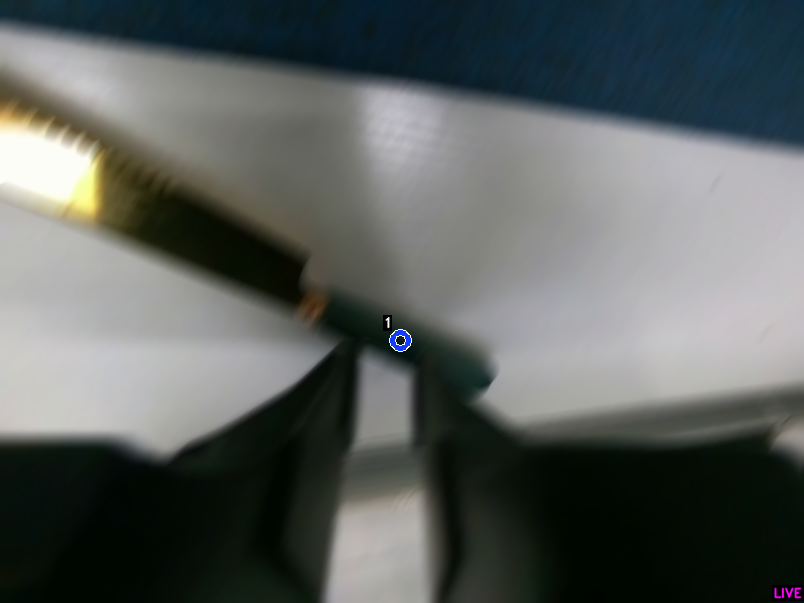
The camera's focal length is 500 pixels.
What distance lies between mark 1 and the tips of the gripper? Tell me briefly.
Close to 0.9 cm.
